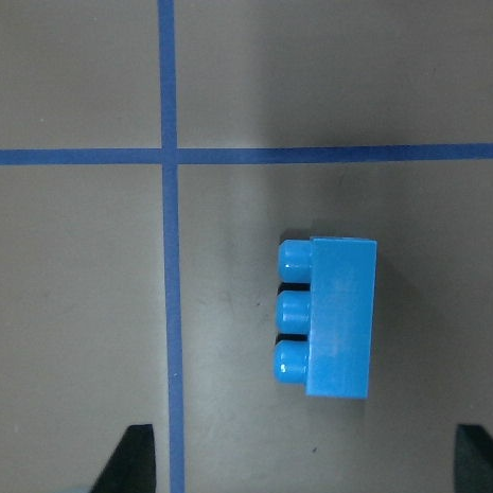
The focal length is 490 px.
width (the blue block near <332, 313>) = 57 mm
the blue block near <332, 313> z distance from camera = 292 mm
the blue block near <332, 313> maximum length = 95 mm
